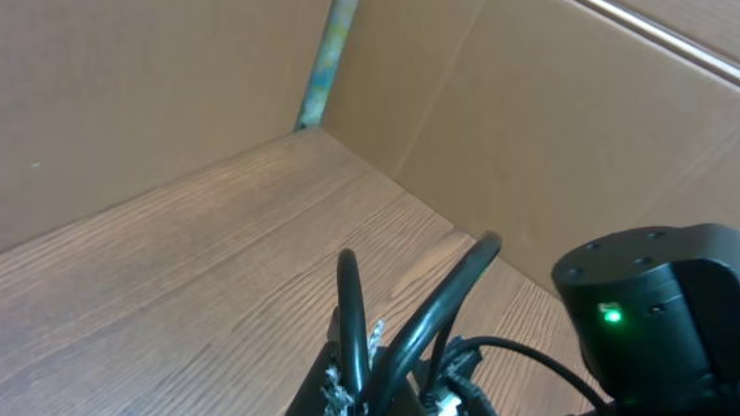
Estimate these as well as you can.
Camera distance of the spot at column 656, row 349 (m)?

Its depth is about 0.163 m.

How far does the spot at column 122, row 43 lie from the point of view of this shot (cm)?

The camera is 47.0 cm from the spot at column 122, row 43.

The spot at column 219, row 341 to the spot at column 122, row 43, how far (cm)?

Around 36.2 cm, point to point.

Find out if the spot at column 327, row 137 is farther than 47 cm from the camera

Yes

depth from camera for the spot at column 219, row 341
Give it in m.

Depth: 0.512 m.

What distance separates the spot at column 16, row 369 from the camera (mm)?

417 mm from the camera.

